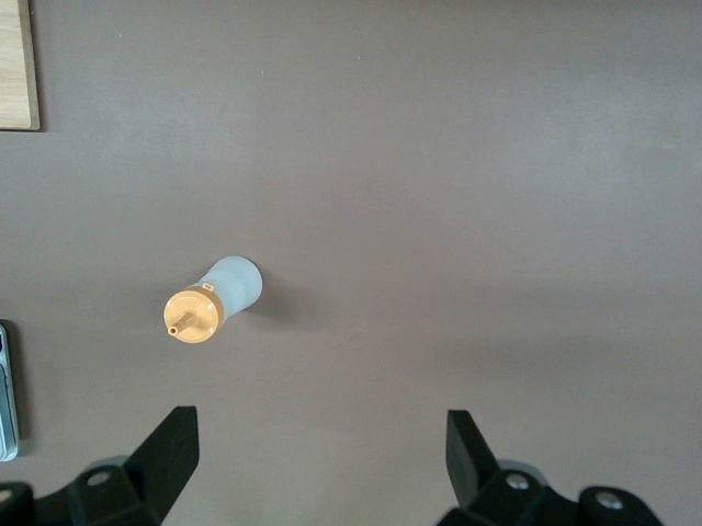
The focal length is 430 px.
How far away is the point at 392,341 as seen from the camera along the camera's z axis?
574 millimetres

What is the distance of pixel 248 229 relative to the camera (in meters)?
0.549

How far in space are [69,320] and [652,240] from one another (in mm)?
783

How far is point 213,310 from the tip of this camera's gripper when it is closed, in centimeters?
26.6

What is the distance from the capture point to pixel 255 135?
0.529m

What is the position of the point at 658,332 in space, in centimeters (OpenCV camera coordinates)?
(41.3, 9.2, 56.9)

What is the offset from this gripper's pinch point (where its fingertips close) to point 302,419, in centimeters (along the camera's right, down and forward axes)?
(-6.1, 15.7, 43.1)

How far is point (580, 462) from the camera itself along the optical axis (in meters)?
0.604

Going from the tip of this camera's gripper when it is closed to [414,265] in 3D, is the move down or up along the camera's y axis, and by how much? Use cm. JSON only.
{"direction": "up", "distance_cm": 5.8}

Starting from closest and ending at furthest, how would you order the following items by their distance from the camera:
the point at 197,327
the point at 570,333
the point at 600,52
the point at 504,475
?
1. the point at 504,475
2. the point at 197,327
3. the point at 600,52
4. the point at 570,333

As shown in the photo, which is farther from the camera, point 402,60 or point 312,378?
point 312,378

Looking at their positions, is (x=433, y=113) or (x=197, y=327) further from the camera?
(x=433, y=113)

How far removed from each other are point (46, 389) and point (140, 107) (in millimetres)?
412

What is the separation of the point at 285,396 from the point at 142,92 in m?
0.435

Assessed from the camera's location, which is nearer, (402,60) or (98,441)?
(402,60)

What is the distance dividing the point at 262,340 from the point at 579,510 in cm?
51.0

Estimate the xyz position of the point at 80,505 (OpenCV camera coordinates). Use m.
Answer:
(-0.063, 0.056, 0.097)

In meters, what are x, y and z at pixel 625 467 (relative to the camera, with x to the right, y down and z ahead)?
(0.391, 0.292, 0.605)

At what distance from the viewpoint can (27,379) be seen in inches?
23.11

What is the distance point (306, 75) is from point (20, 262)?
451 millimetres

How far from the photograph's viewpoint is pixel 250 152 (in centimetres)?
53.2

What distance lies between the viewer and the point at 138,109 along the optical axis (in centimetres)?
52.4

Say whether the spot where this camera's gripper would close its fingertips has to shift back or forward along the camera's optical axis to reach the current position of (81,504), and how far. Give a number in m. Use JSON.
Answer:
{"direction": "back", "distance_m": 0.066}

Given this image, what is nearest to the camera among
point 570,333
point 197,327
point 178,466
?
point 178,466

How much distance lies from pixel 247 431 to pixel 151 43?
20.53 inches

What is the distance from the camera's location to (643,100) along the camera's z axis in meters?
0.518

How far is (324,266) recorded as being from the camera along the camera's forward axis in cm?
55.7
